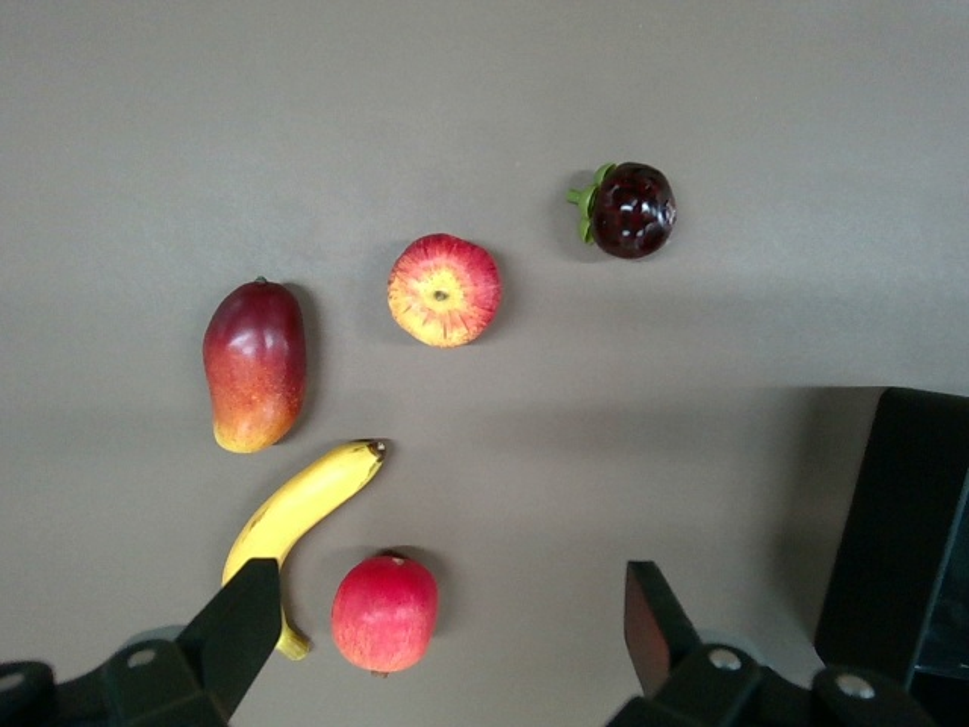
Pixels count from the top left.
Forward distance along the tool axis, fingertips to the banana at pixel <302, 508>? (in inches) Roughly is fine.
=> 10 inches
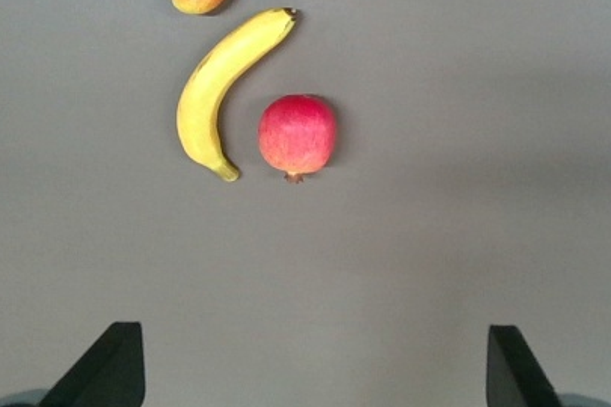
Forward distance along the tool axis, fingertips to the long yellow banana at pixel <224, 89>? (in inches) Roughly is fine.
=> 17 inches
